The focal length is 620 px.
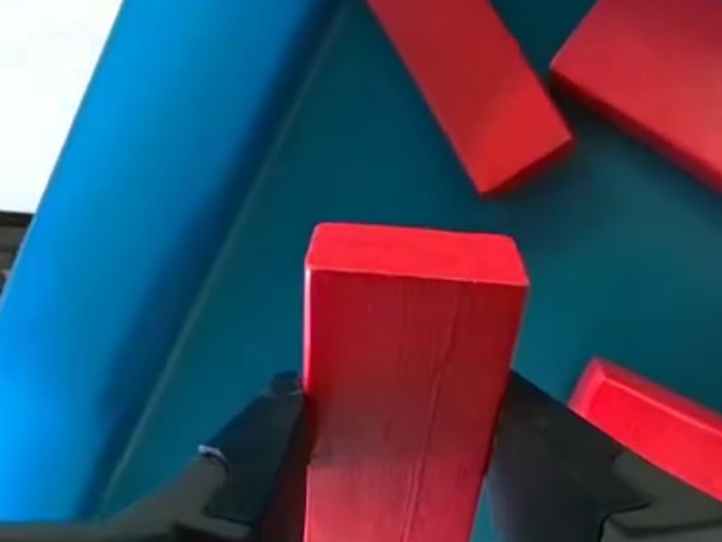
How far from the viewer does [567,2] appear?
6.18 inches

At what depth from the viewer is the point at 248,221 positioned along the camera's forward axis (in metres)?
0.18

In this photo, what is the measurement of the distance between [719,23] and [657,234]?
0.151 feet

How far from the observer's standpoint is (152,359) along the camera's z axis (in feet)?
0.61

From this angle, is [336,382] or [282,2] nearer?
[336,382]

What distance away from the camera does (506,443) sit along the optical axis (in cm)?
8.7

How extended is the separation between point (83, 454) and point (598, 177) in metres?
0.17

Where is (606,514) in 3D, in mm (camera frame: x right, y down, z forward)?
(24, 24, 62)

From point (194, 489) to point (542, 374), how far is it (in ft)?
0.37

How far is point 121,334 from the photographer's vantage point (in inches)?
6.72

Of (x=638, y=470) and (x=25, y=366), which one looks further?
(x=25, y=366)

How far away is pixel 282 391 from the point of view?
94 mm

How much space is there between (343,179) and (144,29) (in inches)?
2.60

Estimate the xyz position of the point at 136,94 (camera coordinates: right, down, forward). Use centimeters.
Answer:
(-4.9, -3.8, 13.4)

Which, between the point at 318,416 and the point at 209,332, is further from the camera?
the point at 209,332

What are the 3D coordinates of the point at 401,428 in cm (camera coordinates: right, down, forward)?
(0.6, 2.3, 9.1)

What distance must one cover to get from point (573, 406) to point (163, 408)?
0.12m

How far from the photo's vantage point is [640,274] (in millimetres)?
150

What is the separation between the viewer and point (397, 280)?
8.0 cm

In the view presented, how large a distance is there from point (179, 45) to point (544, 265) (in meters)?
0.10

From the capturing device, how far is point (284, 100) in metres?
0.18

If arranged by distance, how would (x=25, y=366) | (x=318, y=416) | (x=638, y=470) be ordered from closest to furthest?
(x=638, y=470)
(x=318, y=416)
(x=25, y=366)

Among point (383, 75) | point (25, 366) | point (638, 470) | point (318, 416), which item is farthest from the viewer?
point (383, 75)
